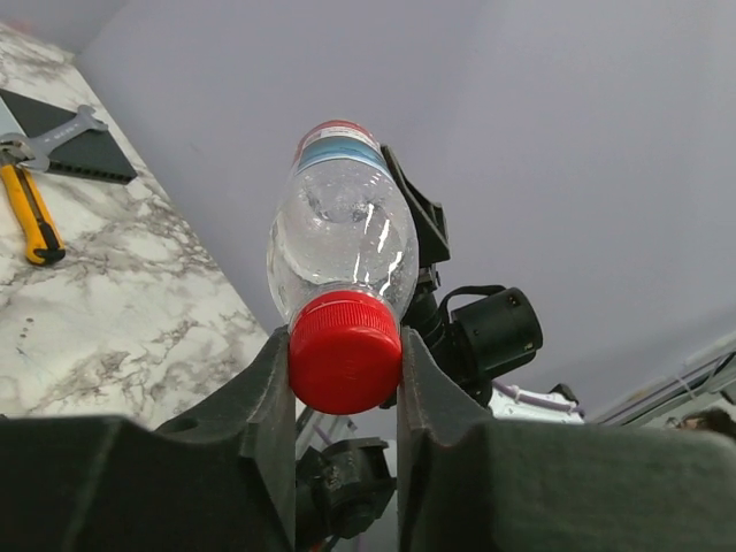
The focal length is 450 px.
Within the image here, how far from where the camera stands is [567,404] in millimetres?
519

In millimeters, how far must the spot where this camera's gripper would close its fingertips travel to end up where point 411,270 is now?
35

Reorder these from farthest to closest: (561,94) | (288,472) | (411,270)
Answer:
1. (561,94)
2. (411,270)
3. (288,472)

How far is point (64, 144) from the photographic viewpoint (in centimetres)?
55.8

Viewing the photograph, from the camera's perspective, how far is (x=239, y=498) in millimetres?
61

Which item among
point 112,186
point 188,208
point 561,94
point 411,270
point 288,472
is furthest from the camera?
point 188,208

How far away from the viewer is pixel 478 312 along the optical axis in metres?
0.369

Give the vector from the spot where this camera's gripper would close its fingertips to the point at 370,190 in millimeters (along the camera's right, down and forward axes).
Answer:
(6, -53, 20)

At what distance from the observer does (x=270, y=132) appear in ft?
2.493

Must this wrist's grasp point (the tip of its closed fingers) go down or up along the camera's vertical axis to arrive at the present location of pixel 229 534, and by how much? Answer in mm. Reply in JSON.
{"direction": "down", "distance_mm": 17}

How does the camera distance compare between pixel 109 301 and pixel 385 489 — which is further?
pixel 109 301

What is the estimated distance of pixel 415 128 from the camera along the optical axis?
2.371 feet

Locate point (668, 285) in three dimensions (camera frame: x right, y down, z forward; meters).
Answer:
(0.469, 0.007, 0.705)

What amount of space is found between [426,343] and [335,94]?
1.744 feet

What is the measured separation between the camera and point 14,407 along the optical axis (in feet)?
1.149

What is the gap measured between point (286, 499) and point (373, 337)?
4.3 cm

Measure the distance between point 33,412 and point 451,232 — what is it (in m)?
0.586

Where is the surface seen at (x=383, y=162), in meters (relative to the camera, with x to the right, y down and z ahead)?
(0.006, -0.062, 0.234)

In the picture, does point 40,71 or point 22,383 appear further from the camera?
point 40,71

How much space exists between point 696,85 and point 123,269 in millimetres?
832

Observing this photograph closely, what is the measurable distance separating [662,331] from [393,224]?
0.727 metres

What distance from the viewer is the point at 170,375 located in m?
0.518

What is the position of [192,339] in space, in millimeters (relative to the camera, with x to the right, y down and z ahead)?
(-237, 77, 593)

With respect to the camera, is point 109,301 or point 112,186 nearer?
point 109,301

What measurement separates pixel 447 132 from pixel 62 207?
1.781 feet

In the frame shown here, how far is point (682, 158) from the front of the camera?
66.9 centimetres

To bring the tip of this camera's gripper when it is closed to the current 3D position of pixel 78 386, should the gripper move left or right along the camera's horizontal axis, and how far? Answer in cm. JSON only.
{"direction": "left", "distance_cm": 26.2}
